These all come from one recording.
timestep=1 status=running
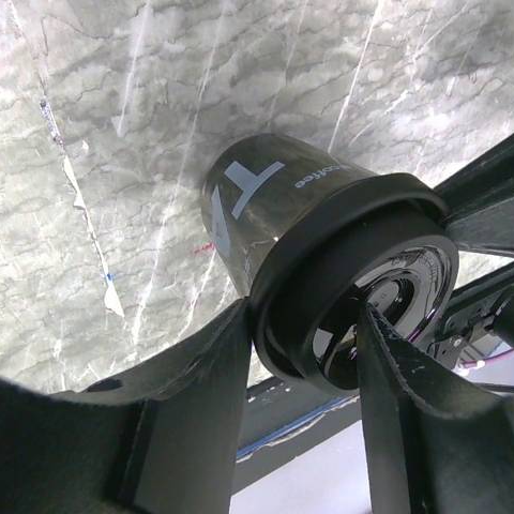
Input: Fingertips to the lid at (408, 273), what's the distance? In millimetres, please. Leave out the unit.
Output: 39
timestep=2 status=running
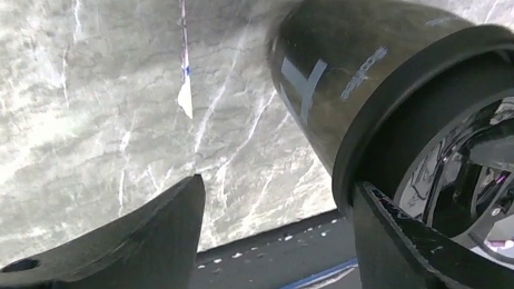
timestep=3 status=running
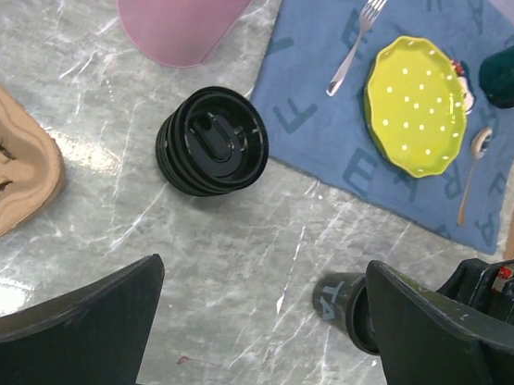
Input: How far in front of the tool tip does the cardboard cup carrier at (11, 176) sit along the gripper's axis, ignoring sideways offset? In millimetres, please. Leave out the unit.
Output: 127
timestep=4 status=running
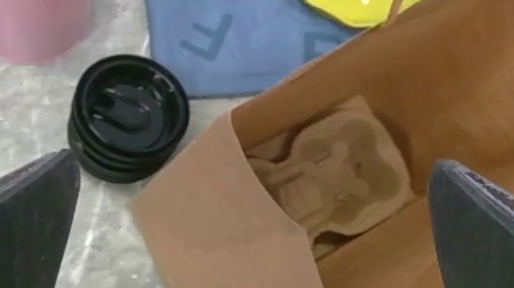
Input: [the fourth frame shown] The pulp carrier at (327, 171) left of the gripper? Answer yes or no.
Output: no
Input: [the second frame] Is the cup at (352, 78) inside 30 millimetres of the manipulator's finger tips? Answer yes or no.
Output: no
